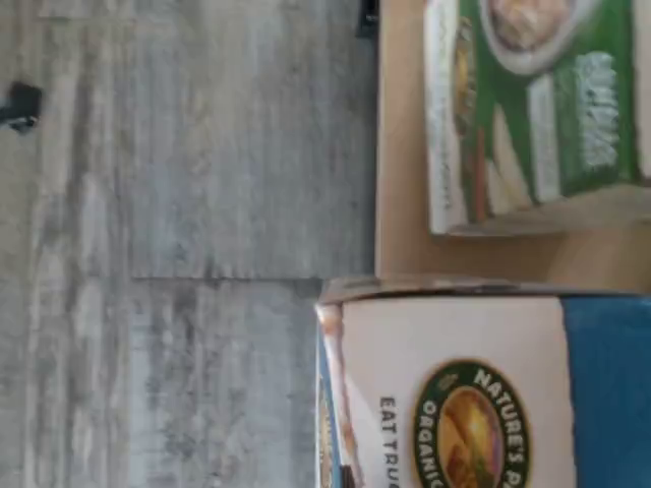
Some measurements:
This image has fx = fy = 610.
The scene depth at the spot at pixel (374, 180) is 43.0 centimeters.
The spot at pixel (328, 178) has a depth from the camera of 43.0 centimeters.
When the spot at pixel (312, 196) and the spot at pixel (566, 69) are compared by camera distance, the farther is the spot at pixel (312, 196).
Of the spot at pixel (254, 160) and the spot at pixel (502, 145), the lower depth value goes to the spot at pixel (502, 145).
The spot at pixel (502, 145) and the spot at pixel (254, 160) sit about 23.7 centimeters from each other.
The depth of the spot at pixel (416, 38) is 35.4 centimeters.
